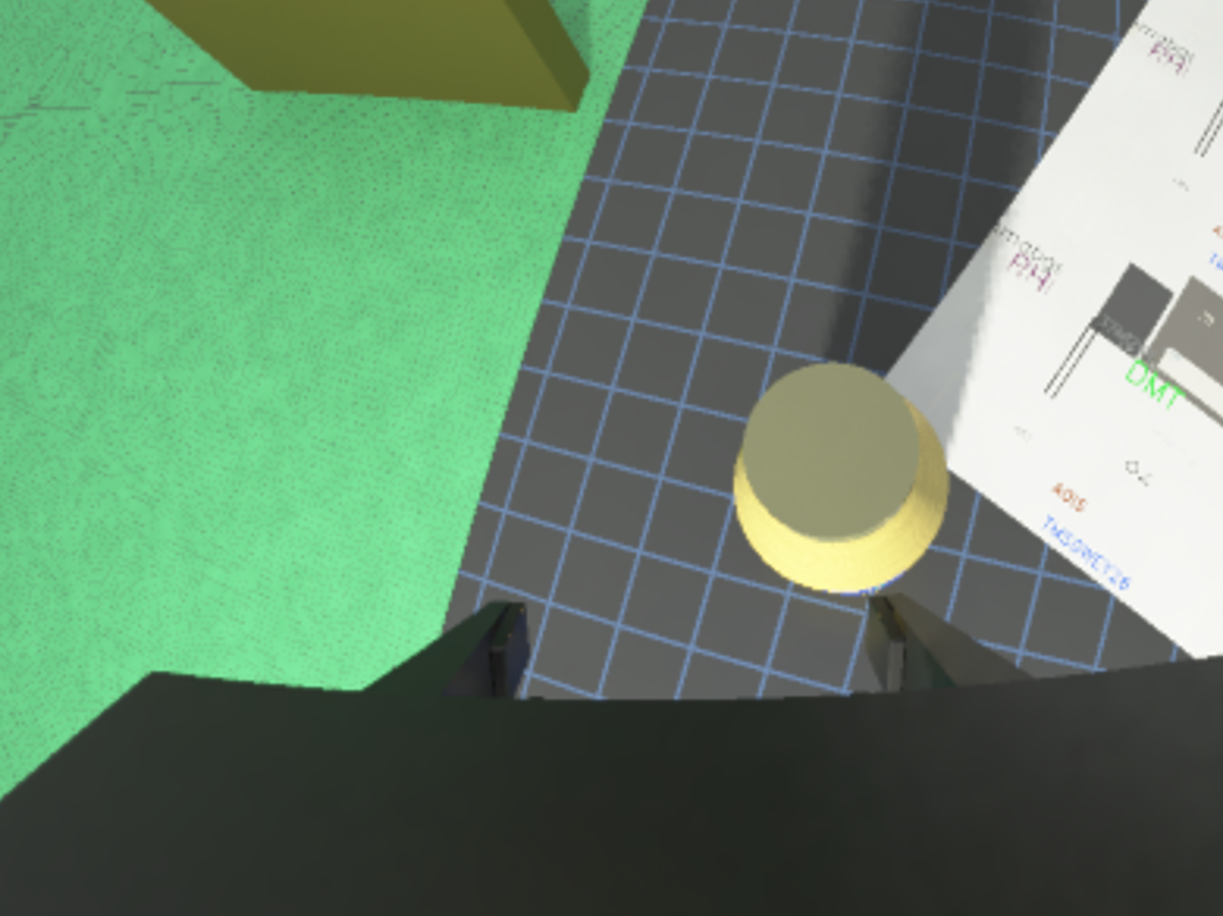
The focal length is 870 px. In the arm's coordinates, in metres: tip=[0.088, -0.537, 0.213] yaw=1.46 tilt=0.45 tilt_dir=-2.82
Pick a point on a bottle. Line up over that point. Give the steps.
Bottle: at (838, 478)
Where the gripper would land: (787, 615)
Gap right in the picture ≈ 0.024 m
Gap up in the picture ≈ 0.024 m
Picture right, in the arm's axes = (cos(yaw), sin(yaw)) = (cos(1.46), sin(1.46)) = (0.111, 0.994)
Picture up, in the arm's axes = (-sin(yaw), cos(yaw)) = (-0.994, 0.111)
Move = gap right × picture right + gap up × picture up = 0.024 × (0.111, 0.994) + 0.024 × (-0.994, 0.111) = (-0.021, 0.027) m
New position = tip + move = (0.088, -0.537) + (-0.021, 0.027) = (0.067, -0.510) m
Distance to move = √((-0.021)² + 0.027²) = 0.034 m
Lined up before the move (within 0.02 m)? 0.034 ≥ 0.02, so no
